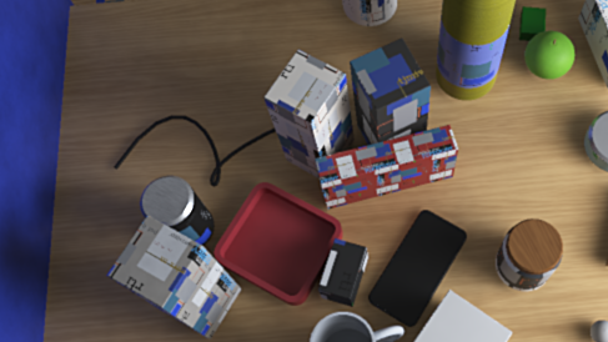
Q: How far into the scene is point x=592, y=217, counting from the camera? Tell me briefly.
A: The distance from the camera to point x=592, y=217 is 39.1 inches.
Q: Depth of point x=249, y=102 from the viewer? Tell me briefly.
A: The distance from the camera to point x=249, y=102 is 43.9 inches.
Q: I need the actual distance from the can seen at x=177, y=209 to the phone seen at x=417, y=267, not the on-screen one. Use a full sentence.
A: The phone seen at x=417, y=267 lies at a distance from the can seen at x=177, y=209 of about 12.5 inches.
